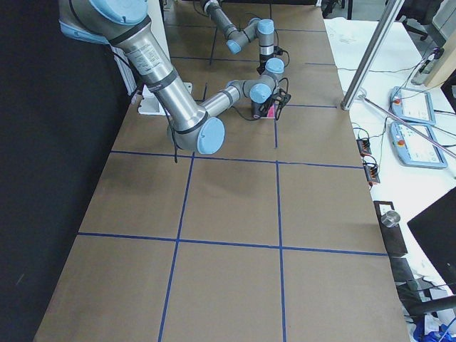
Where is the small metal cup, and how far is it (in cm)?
(391, 219), 108.0 cm
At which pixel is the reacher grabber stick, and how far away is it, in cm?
(362, 93), 164.9 cm
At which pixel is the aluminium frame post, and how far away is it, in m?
(390, 13), 1.026 m
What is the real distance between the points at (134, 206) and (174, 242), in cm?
24.1
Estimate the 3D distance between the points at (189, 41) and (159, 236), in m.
1.392
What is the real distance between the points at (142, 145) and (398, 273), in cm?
123.1
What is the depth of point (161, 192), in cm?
114.4
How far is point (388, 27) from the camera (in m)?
1.054
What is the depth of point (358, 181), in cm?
117.3
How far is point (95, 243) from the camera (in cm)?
101.4
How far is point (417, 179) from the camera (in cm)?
129.9
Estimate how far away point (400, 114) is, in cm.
151.7
